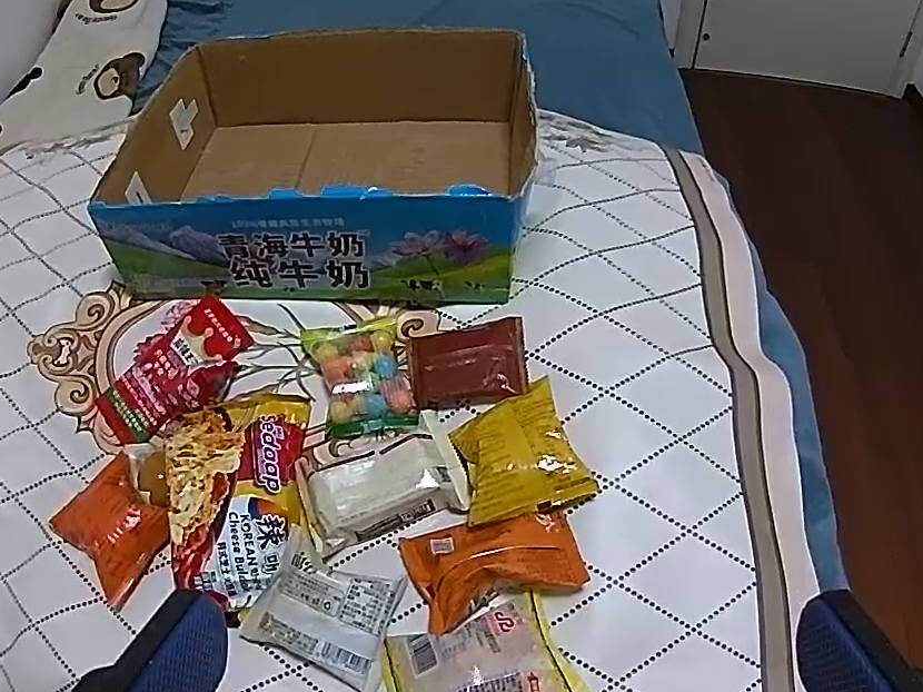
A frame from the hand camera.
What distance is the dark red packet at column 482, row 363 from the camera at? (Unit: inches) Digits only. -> 20.7
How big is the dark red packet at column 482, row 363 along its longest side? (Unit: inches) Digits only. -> 3.5
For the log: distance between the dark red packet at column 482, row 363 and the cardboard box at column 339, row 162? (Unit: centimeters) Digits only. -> 29.2
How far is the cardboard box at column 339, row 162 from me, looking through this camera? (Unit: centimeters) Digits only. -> 65.6
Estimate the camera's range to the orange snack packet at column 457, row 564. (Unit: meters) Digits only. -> 0.435
